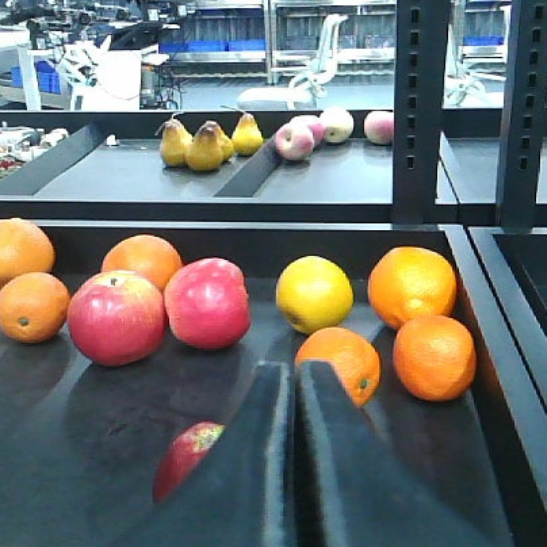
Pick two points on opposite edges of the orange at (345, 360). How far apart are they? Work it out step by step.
True span ≈ 7.2 cm
Edge pixels: (309, 336), (378, 383)
Span in the image = √((378 - 309)² + (383 - 336)²) = 83 px
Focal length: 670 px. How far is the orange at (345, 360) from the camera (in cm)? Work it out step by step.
Depth = focal length · true span / span in the image = 670 · 7.2 / 83 = 58.1 cm
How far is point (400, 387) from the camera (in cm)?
62.2
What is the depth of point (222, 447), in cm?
8.8
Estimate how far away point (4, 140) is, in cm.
147.7
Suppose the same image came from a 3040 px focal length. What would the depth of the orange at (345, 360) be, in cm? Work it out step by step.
Depth = focal length · true span / span in the image = 3040 · 7.2 / 83 = 263.7 cm
